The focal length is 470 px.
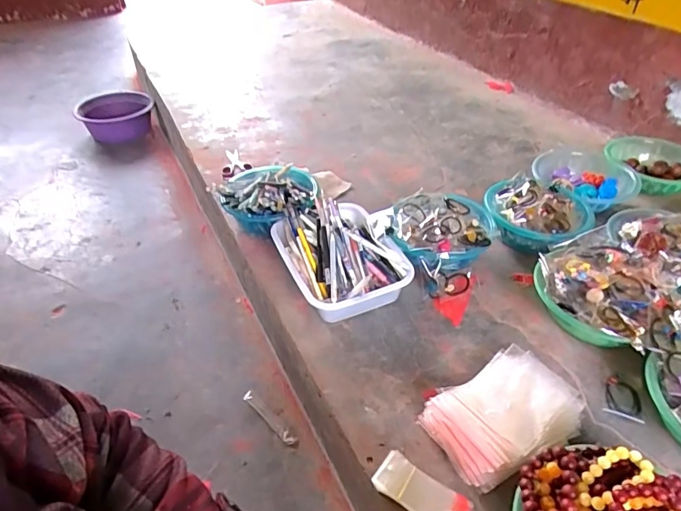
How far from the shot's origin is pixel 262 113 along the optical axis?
5.870 feet

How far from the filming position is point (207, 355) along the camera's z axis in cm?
108.9

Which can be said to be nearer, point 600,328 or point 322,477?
point 600,328

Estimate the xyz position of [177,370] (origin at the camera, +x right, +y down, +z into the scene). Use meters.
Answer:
(-0.366, 0.257, 1.062)

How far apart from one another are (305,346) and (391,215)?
1.078ft

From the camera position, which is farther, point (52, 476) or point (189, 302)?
point (189, 302)

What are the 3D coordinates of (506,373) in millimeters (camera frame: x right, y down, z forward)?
(261, 184, 740)

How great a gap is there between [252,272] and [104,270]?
560 millimetres

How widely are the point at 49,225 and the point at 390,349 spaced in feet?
4.123

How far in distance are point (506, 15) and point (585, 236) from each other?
105.2cm

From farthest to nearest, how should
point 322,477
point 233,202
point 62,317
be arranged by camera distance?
point 62,317 → point 233,202 → point 322,477

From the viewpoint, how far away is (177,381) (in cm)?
103.9

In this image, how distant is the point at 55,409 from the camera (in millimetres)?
288

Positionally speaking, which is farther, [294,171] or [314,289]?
[294,171]

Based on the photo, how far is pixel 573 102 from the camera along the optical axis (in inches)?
59.56

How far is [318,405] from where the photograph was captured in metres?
0.793

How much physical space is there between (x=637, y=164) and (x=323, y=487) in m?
1.121

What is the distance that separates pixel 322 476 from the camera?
856mm

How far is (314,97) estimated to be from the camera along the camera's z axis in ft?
5.704

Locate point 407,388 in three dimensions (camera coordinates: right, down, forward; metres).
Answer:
(0.108, 0.217, 0.769)

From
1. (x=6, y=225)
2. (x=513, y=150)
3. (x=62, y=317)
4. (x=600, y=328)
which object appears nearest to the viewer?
(x=600, y=328)

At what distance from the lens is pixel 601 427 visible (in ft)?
2.327

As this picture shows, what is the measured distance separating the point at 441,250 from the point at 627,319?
0.329m
